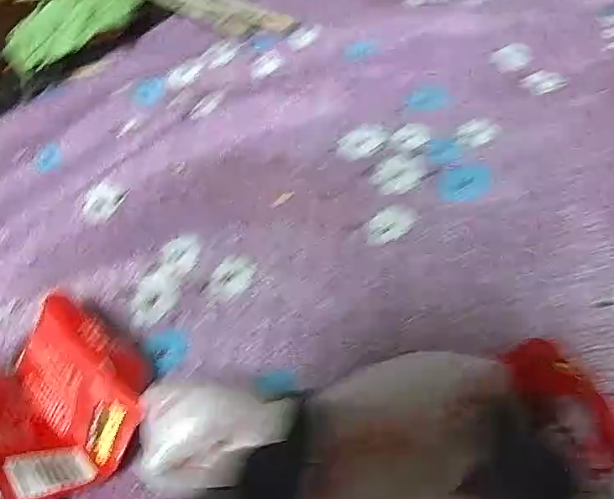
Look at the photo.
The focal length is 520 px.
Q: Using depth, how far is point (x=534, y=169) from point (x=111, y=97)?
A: Just about 31.2 cm.
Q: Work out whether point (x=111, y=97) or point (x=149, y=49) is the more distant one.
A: Point (x=149, y=49) is further away.
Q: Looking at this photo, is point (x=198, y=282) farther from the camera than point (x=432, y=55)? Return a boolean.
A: false
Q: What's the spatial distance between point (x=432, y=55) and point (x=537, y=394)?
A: approx 26.9 cm
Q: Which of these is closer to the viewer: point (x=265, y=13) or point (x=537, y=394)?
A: Going with point (x=537, y=394).
